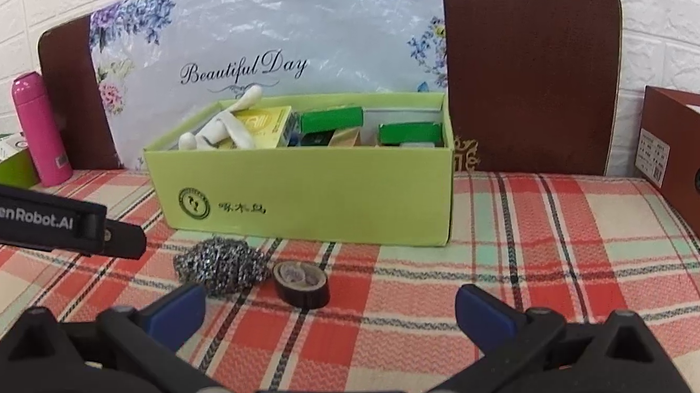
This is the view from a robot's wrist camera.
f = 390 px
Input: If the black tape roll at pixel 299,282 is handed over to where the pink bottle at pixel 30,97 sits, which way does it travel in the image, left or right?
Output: left
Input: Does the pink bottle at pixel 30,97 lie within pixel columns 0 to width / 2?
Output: yes
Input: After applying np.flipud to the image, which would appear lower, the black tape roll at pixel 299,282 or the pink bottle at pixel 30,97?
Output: the pink bottle
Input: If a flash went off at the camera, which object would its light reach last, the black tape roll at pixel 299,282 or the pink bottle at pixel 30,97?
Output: the pink bottle
